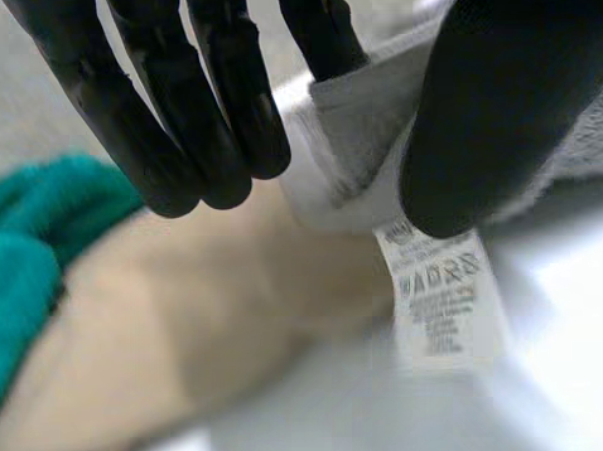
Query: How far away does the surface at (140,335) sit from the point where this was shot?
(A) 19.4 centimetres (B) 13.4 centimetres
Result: A
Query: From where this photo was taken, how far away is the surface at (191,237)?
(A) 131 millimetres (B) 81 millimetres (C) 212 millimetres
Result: C
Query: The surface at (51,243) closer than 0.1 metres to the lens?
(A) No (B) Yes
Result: A
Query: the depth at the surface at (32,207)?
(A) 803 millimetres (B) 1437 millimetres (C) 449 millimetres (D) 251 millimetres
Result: D
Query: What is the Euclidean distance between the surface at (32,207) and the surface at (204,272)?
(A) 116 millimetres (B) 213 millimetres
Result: A
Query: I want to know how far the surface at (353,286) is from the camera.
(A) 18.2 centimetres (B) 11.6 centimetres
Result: A
